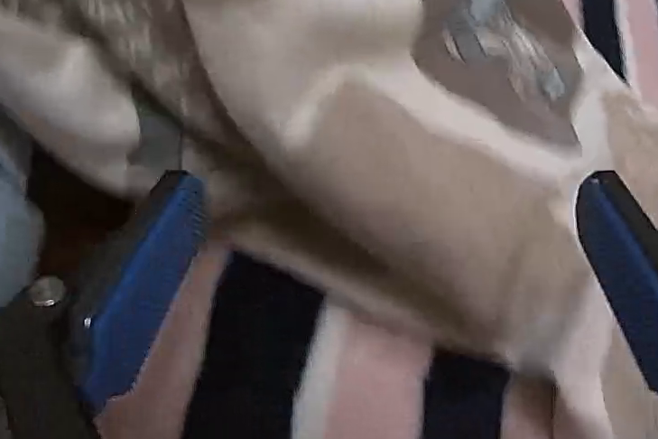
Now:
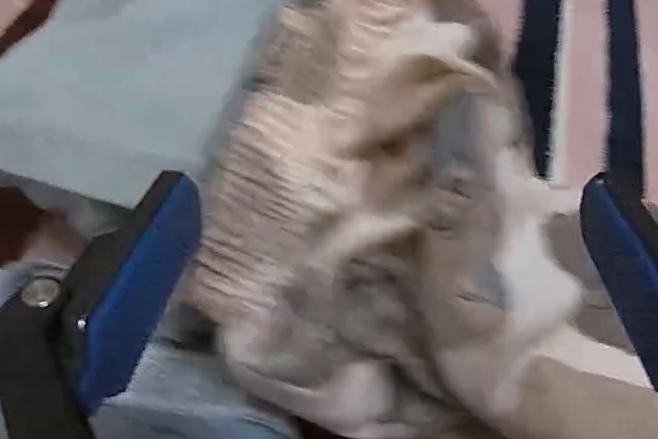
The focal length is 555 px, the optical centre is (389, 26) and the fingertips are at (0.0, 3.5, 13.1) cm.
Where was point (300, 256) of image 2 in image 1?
out of view
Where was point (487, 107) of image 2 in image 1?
out of view
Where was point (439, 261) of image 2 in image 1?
out of view
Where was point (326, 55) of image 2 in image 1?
out of view
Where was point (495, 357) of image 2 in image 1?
[274, 29]
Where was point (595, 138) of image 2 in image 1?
out of view
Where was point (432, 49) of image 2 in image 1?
out of view
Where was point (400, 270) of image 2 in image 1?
out of view
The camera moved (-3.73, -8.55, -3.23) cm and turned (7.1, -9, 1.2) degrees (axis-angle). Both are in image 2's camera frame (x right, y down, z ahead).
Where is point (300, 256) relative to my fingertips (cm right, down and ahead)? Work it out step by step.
Match in image 1: out of view, so can't triangulate
Estimated depth ~ 12.9 cm
Right of the camera ~ -2.2 cm
Down from the camera ~ 5.7 cm
Offset = (right, down, depth) - fingertips = (-2.2, 5.7, 12.9) - (0.0, 3.5, 13.1) = (-2.2, 2.2, -0.2) cm
Would closing now pinch that exact spot? no
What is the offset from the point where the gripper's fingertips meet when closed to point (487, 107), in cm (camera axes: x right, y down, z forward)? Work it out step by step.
Match in image 1: out of view, so can't triangulate
Estimated depth ~ 17.2 cm
Right of the camera = (x - centre x) * depth / focal length = (487 - 389) * 17.2 / 555 = 3.0 cm
Down from the camera = (y - centre y) * depth / focal length = (107 - 26) * 17.2 / 555 = 2.5 cm
Offset = (right, down, depth) - fingertips = (3.0, 2.5, 17.2) - (0.0, 3.5, 13.1) = (3.0, -1.0, 4.1) cm
Would closing now pinch that exact spot? no
